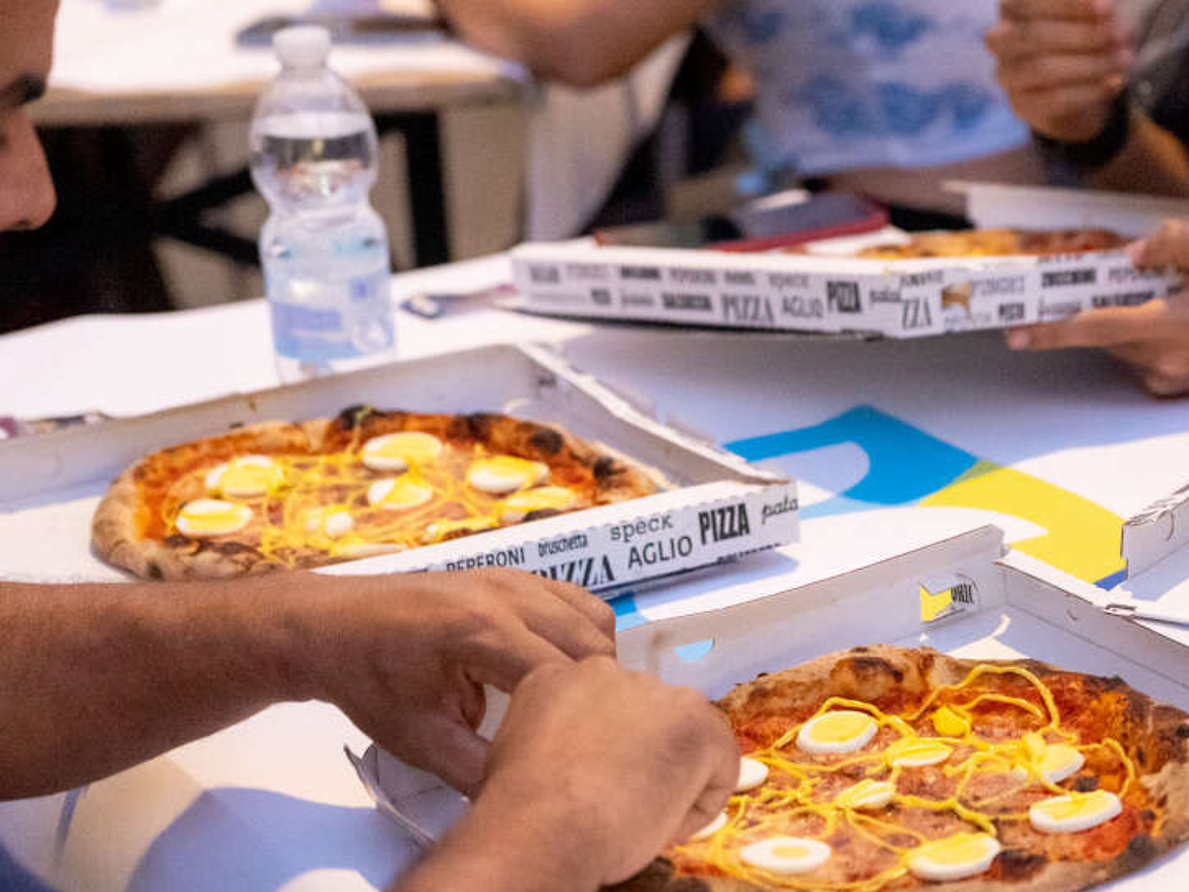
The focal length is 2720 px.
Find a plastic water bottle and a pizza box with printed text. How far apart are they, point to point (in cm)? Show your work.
Plastic water bottle: at (319, 216), depth ~ 171.6 cm
Pizza box with printed text: at (927, 278), depth ~ 150.2 cm
Difference across the image ~ 38.4 cm
Depth difference = 171.6 - 150.2 = 21.4 cm
Straight-line distance = sqrt(difference across the image**2 + depth difference**2) = sqrt(38.4**2 + 21.4**2) = 44.0 cm
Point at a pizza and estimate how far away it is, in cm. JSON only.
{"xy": [933, 795], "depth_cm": 110.8}
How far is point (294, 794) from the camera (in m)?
1.15
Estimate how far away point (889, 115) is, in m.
2.12
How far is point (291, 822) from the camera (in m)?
1.13
